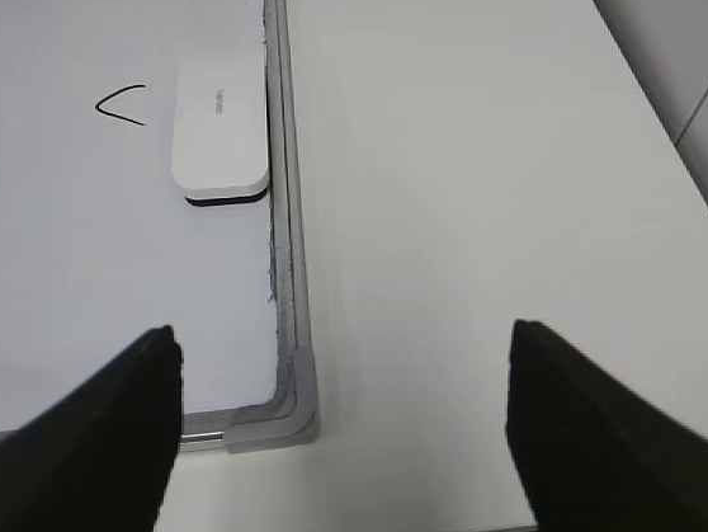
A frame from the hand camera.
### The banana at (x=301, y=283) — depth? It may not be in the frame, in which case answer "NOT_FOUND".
NOT_FOUND

